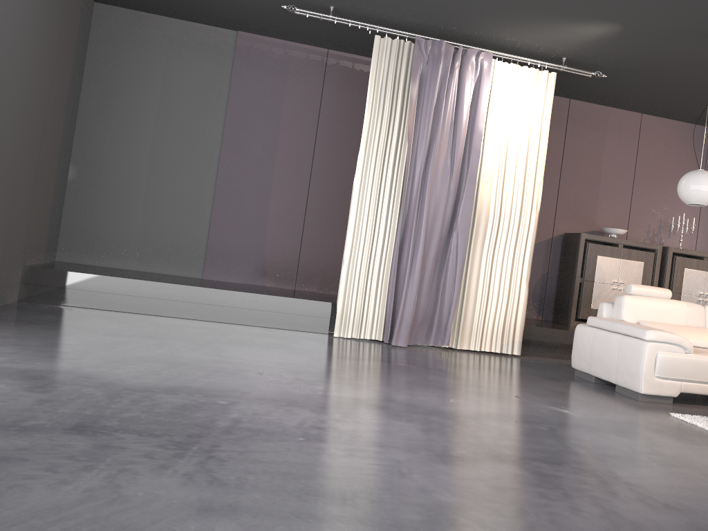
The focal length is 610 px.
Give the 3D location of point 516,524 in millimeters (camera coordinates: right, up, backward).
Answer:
(522, -928, -1964)

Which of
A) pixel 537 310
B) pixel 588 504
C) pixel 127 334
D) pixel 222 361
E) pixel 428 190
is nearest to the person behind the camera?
pixel 588 504

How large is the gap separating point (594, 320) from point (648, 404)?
0.87 metres

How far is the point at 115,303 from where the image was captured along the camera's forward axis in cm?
540

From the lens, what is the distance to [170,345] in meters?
4.17

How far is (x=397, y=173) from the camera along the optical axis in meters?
5.79

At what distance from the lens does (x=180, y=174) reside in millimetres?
6505

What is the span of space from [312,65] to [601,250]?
390 cm

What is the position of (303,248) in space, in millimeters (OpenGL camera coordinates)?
(-553, -147, -6757)

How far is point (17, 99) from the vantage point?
458 centimetres

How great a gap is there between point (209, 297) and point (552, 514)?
4.03 m

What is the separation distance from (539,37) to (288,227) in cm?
317

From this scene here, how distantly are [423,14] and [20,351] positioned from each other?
4185 millimetres

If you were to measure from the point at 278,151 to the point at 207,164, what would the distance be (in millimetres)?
767

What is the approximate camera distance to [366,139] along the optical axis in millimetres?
5722

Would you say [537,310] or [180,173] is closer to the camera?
[180,173]

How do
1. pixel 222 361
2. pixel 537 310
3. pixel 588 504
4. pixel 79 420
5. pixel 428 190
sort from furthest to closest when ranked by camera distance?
1. pixel 537 310
2. pixel 428 190
3. pixel 222 361
4. pixel 79 420
5. pixel 588 504

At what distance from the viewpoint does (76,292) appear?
5335 millimetres

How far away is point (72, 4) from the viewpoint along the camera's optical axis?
5609mm

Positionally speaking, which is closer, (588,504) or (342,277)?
(588,504)

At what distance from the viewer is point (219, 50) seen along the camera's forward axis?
659 cm

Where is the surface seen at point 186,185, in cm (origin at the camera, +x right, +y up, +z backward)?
(-179, 53, -652)

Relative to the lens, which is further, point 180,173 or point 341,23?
point 180,173
